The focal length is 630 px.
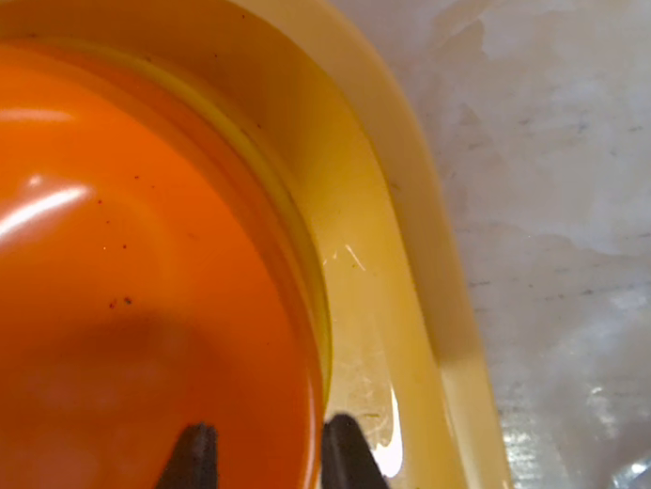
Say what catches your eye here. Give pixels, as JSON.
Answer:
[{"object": "orange bowl", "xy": [15, 319]}]

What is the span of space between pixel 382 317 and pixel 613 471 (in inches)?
2.89

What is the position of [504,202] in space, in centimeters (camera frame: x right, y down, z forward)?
(4.7, -1.2, 17.4)

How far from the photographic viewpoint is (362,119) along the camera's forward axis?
97 millimetres

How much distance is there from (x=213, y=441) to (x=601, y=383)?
5.08 inches

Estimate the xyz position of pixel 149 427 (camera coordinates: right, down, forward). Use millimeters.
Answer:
(-38, 34, 141)

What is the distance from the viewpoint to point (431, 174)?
0.100m

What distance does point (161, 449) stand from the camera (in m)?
0.141

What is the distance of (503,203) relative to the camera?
6.86 inches

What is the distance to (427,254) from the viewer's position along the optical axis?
10.4 cm

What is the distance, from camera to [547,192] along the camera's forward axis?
172mm

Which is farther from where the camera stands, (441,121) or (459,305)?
(441,121)

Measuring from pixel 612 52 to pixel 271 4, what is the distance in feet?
0.336

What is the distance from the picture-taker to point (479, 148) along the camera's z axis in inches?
6.68

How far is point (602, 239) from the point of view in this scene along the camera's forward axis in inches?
6.87

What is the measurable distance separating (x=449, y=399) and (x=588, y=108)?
3.46 inches
